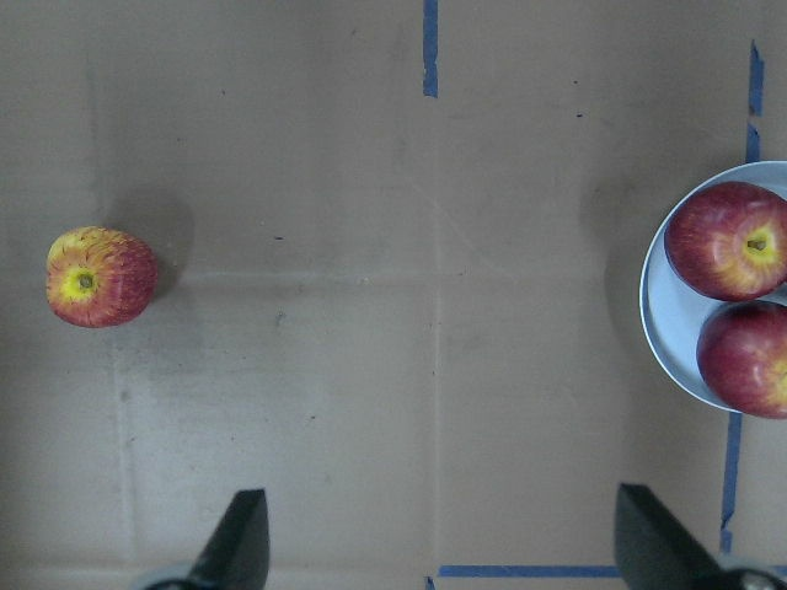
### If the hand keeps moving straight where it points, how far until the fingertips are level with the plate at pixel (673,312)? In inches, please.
10.3

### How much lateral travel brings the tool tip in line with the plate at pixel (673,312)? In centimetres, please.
18.9 right

